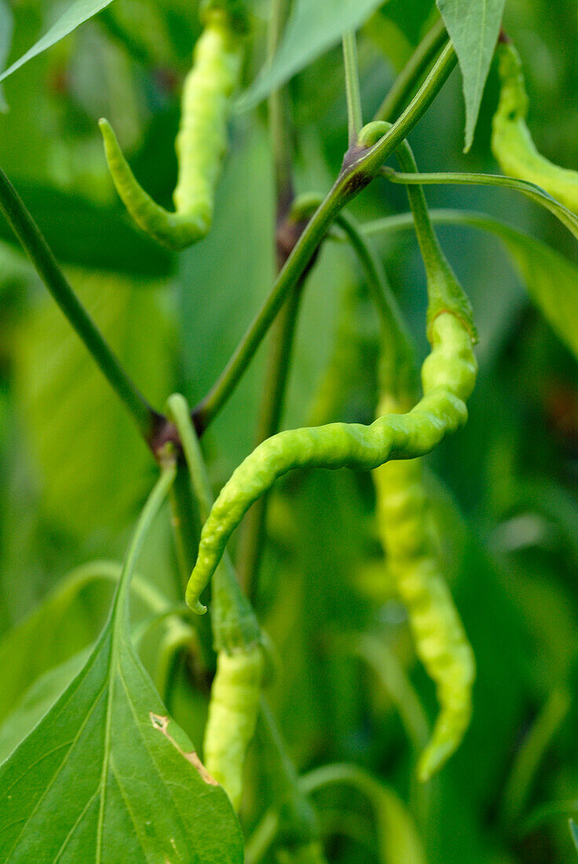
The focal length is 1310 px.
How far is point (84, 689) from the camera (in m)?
0.26
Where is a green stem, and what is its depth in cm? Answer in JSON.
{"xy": [318, 231], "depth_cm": 24.3}
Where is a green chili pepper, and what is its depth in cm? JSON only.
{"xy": [425, 599], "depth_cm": 29.4}
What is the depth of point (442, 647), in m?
0.29
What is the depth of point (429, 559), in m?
0.29
